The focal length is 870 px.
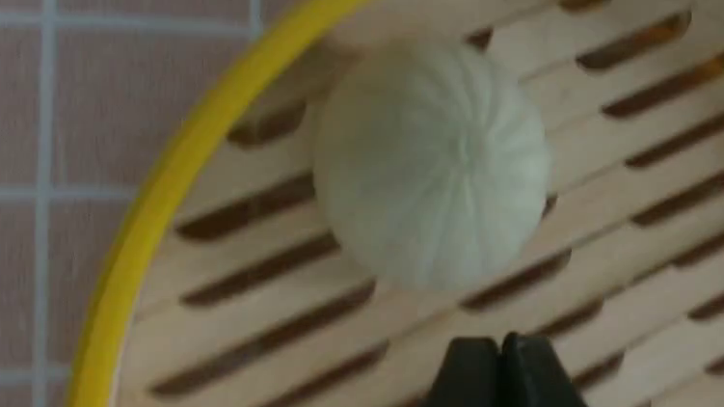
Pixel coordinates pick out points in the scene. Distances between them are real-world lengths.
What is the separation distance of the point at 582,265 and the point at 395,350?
0.052 meters

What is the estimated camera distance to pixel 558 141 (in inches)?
8.61

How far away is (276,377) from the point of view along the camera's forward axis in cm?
20.2

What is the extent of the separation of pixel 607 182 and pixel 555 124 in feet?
0.066

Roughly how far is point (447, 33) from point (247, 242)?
0.070 m

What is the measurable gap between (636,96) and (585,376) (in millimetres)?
74

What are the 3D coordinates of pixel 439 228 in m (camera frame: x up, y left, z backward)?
(-0.006, -0.018, -0.205)

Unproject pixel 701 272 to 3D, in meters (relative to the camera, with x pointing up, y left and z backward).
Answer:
(-0.018, -0.089, -0.222)

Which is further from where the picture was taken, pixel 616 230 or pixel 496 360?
pixel 616 230

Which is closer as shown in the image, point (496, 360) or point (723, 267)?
point (496, 360)

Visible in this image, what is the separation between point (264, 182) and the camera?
203mm

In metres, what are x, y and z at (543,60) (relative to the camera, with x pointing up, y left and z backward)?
(0.037, -0.047, -0.220)

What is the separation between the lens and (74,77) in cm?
22.0

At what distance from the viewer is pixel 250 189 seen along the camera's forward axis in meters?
0.203

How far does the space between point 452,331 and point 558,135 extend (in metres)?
0.057

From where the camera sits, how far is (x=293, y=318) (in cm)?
20.4

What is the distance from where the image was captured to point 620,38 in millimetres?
222

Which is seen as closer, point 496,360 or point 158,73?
point 496,360

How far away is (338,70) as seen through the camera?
209mm

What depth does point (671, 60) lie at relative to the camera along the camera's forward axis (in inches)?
8.70
